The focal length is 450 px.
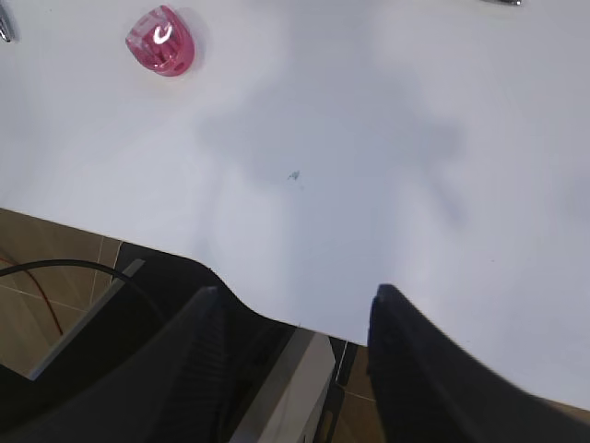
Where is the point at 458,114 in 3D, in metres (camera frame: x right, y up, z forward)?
(0.099, 0.054, 0.279)

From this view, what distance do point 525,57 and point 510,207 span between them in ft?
0.292

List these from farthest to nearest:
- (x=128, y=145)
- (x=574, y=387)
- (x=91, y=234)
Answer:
1. (x=91, y=234)
2. (x=128, y=145)
3. (x=574, y=387)

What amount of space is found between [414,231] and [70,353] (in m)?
0.536

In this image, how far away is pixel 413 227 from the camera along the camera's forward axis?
0.287 m

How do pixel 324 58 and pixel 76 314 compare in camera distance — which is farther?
pixel 76 314

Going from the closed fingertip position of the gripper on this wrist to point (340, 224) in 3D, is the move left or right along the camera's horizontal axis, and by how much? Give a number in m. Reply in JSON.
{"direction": "right", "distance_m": 0.030}

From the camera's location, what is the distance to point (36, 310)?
47.19 inches

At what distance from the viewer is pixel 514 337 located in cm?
27.9

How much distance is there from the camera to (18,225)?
3.917 ft

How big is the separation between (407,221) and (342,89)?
0.309ft

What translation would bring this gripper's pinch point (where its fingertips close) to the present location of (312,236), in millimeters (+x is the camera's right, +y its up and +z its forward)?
(11, 4, 177)

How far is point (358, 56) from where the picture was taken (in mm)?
288

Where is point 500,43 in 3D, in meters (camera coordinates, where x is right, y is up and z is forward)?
(0.121, 0.096, 0.273)

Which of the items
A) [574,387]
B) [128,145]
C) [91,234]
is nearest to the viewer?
[574,387]

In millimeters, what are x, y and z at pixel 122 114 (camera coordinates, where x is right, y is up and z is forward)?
(-122, 62, 318)

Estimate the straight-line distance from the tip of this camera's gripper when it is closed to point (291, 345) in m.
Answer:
0.709

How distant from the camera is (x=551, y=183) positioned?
0.889 feet

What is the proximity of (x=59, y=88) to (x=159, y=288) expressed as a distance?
530mm

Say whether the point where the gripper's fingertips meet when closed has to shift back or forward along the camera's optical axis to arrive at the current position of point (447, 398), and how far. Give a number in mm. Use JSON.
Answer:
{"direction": "back", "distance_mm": 51}

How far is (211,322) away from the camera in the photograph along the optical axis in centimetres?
10.2

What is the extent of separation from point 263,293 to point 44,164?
0.605ft

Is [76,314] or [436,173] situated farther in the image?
[76,314]

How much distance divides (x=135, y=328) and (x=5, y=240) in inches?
30.12

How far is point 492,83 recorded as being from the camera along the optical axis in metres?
0.274

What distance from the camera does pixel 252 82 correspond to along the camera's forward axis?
0.988ft

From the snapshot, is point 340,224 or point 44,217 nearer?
point 340,224
